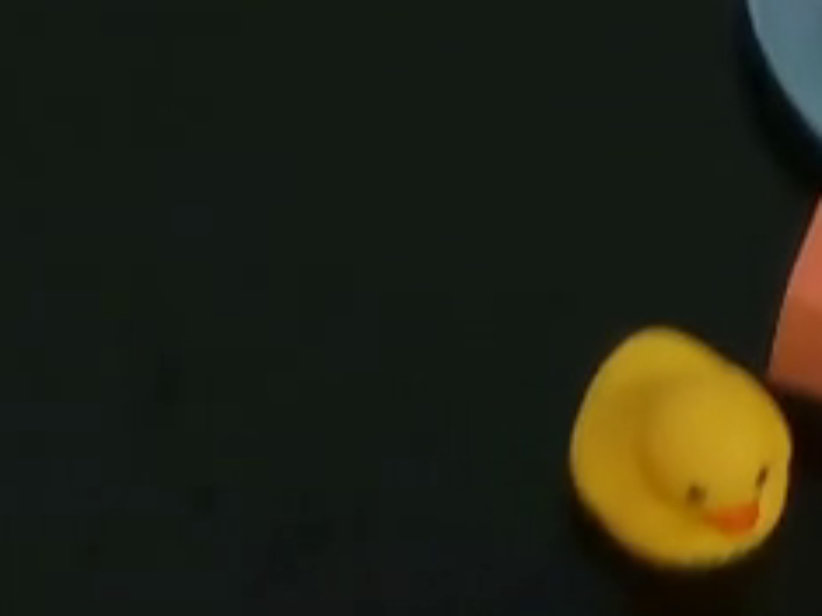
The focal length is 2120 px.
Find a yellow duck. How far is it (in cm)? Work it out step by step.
Position in the image: (680, 449)
Opposite edges: (581, 405), (781, 505)
Apparent size = sqrt((781 - 581)^2 + (505 - 405)^2) = 224 px
Physical size: about 4.9 cm
Depth = focal length * physical size / apparent size = 2120 * 4.9 / 224 = 46.4 cm
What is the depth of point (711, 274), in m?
0.527
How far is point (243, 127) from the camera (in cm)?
55.9
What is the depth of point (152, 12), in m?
0.589
